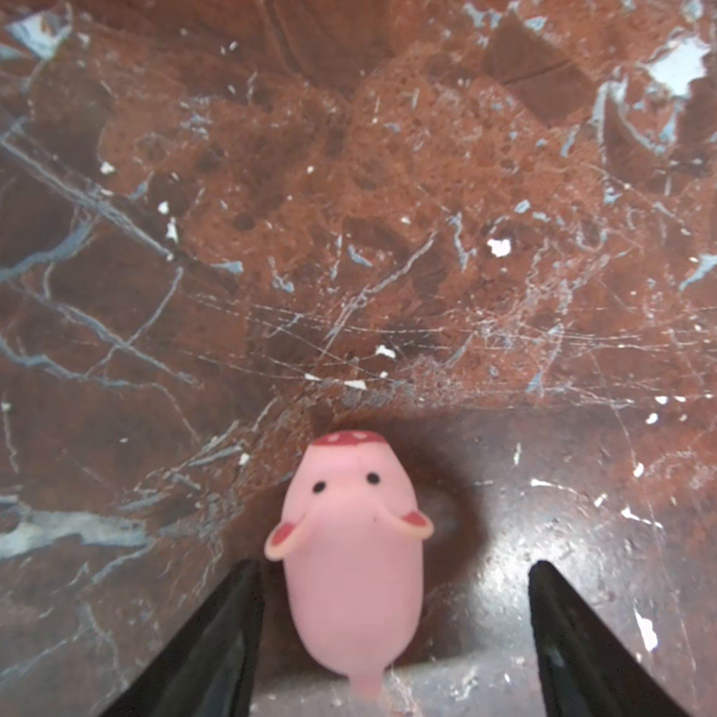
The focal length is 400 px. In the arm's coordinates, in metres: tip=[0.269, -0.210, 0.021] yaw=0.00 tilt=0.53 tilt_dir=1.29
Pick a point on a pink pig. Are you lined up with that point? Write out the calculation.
Pink pig: pixel (351, 553)
Spot straight below the gripper: (400, 583)
Gap right in the picture ≈ -0.013 m
Gap up in the picture ≈ 0.013 m
Picture right, in the arm's axes = (cos(yaw), sin(yaw)) = (cos(0.00), sin(0.00)) = (1.000, 0.000)
Picture up, in the arm's axes = (-sin(yaw), cos(yaw)) = (0.000, 1.000)
Move = gap right × picture right + gap up × picture up = -0.013 × (1.000, 0.000) + 0.013 × (0.000, 1.000) = (-0.013, 0.013) m
New position = tip + move = (0.269, -0.210) + (-0.013, 0.013) = (0.256, -0.197) m
Distance to move = √((-0.013)² + 0.013²) = 0.018 m
Lined up (within 0.02 m)? 0.018 < 0.02, so yes
